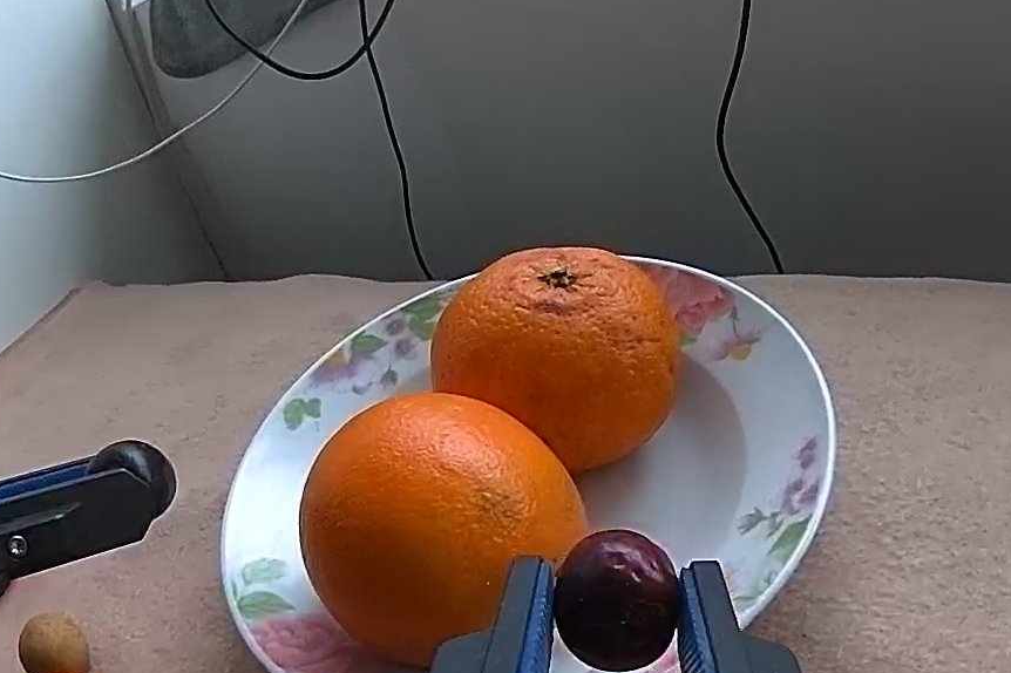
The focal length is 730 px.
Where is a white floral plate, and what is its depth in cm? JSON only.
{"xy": [734, 475], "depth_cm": 19.6}
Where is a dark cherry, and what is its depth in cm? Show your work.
Location: (617, 586)
Edge pixels: (616, 530), (616, 671)
Size in the image = 671 - 530 = 141 px
True size ≈ 2.4 cm
Depth = focal length × true size / size in the image = 730 × 2.4 / 141 = 12.4 cm
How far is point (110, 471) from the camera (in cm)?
14.9
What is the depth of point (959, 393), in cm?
22.1
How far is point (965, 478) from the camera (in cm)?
19.6
